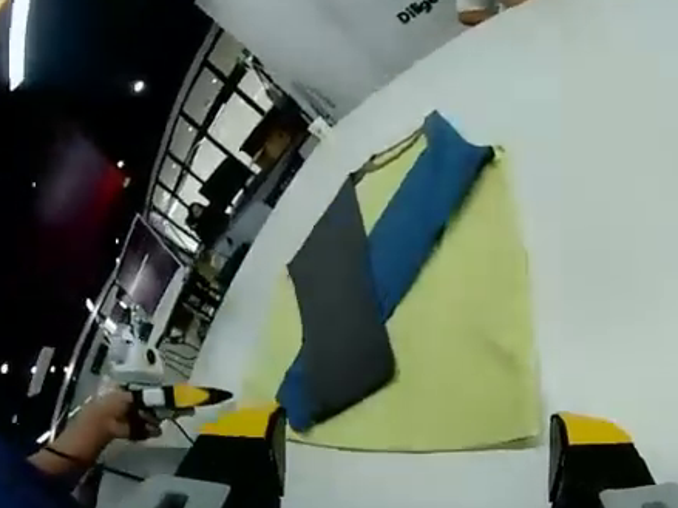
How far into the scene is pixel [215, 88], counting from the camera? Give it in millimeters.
3707
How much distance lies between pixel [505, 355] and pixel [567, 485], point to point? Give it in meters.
0.105
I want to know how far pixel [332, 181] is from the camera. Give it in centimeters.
68.2
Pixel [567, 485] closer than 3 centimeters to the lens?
Nope.
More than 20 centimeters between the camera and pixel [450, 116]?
Yep.
